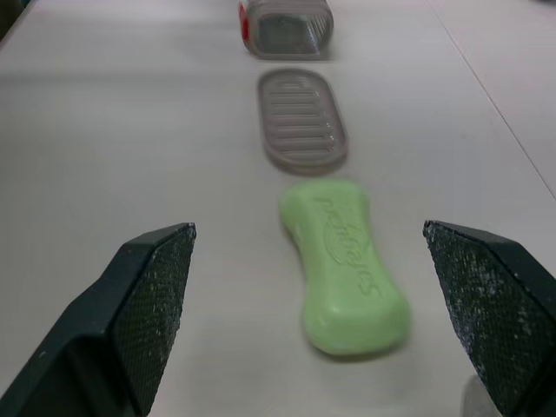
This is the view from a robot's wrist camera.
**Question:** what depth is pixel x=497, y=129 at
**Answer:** Roughly 0.25 metres.

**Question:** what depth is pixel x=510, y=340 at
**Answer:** Roughly 0.07 metres.

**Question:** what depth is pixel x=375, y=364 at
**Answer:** Roughly 0.13 metres.

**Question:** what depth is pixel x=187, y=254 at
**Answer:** Roughly 0.10 metres.

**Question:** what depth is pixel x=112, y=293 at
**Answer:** Roughly 0.06 metres.

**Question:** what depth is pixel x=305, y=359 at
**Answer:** Roughly 0.13 metres.

